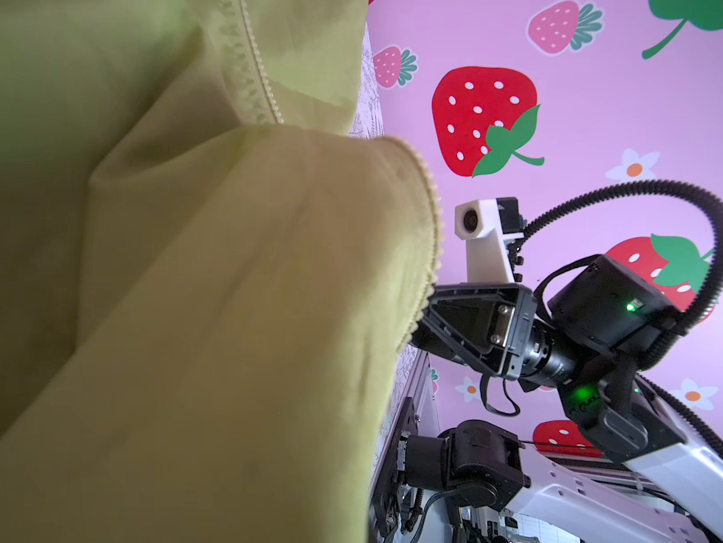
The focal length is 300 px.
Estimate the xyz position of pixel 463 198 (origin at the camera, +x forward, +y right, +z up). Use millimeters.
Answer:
(634, 198, 134)

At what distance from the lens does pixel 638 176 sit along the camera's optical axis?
54.2cm

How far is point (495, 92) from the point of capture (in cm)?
57.9

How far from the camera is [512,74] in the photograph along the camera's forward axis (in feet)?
1.856

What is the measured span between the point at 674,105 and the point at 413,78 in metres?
0.393

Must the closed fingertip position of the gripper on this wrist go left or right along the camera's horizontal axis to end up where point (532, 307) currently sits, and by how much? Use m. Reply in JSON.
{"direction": "right", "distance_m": 0.135}

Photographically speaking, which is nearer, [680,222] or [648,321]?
[648,321]

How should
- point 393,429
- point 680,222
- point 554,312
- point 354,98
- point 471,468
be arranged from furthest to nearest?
point 680,222
point 393,429
point 471,468
point 554,312
point 354,98

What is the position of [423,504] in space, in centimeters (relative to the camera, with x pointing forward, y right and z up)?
(50.9, 10.2, -36.8)

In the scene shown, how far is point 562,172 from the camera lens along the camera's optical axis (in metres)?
0.573

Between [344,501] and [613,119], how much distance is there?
0.673 m

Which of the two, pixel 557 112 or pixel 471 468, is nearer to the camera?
pixel 471 468

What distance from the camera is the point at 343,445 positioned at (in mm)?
74

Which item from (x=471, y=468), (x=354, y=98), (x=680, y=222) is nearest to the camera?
(x=354, y=98)

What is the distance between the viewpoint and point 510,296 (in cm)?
22.9

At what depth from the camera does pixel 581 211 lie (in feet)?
1.892

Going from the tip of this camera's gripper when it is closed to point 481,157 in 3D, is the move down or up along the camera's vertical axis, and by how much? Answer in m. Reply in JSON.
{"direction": "up", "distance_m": 0.254}

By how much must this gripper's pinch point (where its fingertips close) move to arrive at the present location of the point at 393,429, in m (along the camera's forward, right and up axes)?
(0.356, 0.056, -0.164)

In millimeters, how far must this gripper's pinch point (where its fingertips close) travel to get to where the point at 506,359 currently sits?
176

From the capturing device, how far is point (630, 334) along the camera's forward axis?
10.11 inches

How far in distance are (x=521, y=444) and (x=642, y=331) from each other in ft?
0.722

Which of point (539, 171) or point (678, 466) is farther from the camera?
point (539, 171)

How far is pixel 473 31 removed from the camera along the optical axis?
1.873 ft

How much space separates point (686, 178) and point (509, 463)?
1.604 ft

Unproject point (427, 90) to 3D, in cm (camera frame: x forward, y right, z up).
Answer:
(61.3, 12.3, 32.3)
